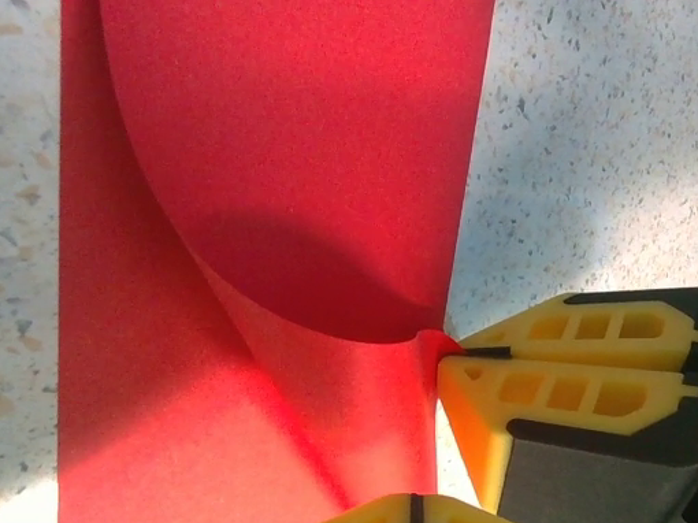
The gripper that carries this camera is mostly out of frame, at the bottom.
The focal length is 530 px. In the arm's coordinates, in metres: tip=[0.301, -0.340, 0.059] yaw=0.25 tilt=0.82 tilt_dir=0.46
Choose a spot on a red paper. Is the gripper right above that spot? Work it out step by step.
Red paper: at (248, 399)
Where the gripper would land: (272, 429)
Gap right in the image ≈ -0.005 m
Gap up in the image ≈ 0.009 m
Image right, in the arm's axes = (cos(yaw), sin(yaw)) = (cos(0.25), sin(0.25)) = (0.969, 0.247)
Image up, in the arm's axes = (-sin(yaw), cos(yaw)) = (-0.247, 0.969)
Move = gap right · image right + gap up · image up = -0.005 · (0.969, 0.247) + 0.009 · (-0.247, 0.969) = (-0.007, 0.007) m
Target = tip + move = (0.301, -0.340) + (-0.007, 0.007) = (0.294, -0.333) m
Distance to move = √((-0.007)² + 0.007²) = 0.010 m
Lined up (within 0.02 m)? 0.010 < 0.02, so yes
